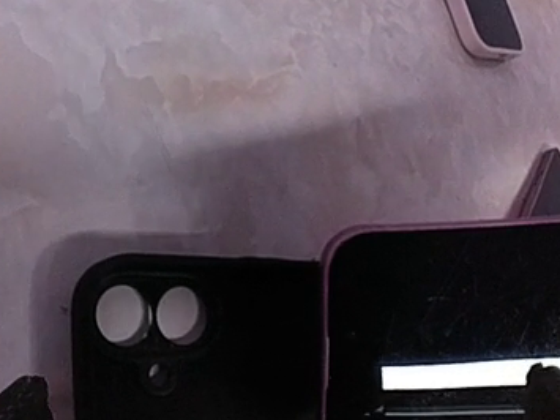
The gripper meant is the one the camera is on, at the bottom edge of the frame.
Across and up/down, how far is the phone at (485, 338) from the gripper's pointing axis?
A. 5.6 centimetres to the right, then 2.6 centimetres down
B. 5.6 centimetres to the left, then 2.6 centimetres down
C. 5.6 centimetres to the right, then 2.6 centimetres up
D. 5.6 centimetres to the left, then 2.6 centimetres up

A

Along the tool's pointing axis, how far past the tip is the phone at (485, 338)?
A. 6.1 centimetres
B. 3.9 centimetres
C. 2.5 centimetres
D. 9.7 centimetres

B

